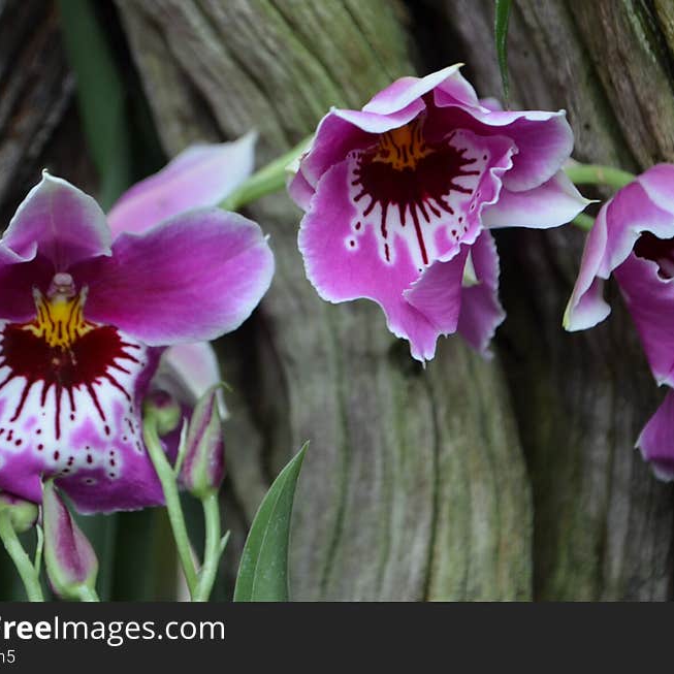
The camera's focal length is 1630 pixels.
- the orchid lip with dark red blotch at (428, 203) width (millimeters): 56
- estimated 3D distance, the orchid lip with dark red blotch at (428, 203) to the green stem at (171, 502) (millimeters): 89
